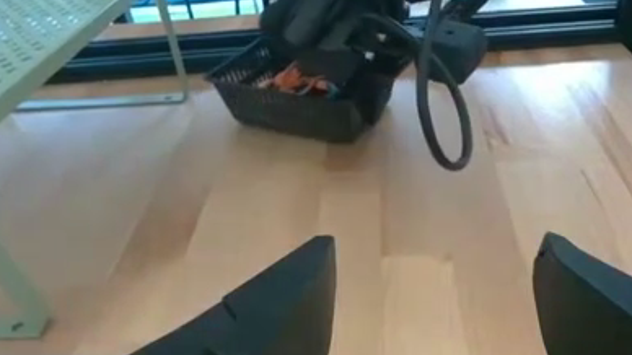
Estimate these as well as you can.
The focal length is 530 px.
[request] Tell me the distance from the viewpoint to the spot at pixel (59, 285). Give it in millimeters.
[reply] The spot at pixel (59, 285) sits about 390 millimeters away.
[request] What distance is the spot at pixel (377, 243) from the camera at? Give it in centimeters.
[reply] It's roughly 37.5 centimeters from the lens.
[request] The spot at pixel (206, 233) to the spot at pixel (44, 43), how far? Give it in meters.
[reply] Best guess: 0.169 meters.
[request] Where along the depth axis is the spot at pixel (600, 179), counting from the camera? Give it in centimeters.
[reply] I'd estimate 39.0 centimeters.
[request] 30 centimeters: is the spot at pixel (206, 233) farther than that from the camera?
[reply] Yes
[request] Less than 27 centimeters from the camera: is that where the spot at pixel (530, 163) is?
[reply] No
